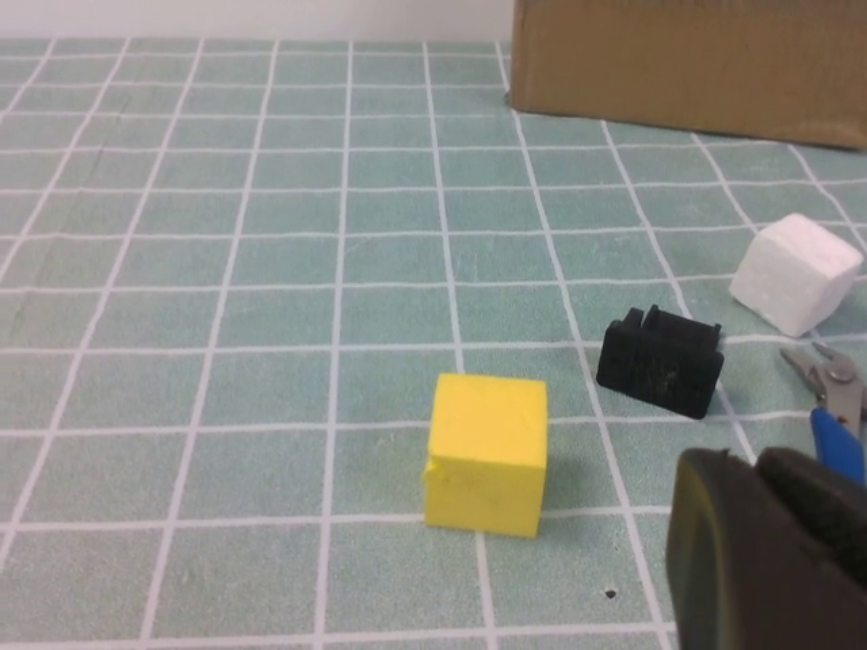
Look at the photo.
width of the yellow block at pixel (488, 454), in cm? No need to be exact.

Maybe 3 centimetres.

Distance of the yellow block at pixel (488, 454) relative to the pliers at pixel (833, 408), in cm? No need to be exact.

~14 centimetres

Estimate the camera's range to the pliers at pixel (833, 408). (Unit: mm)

It's about 292 millimetres away.

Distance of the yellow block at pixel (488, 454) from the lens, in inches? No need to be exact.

It's 9 inches away.

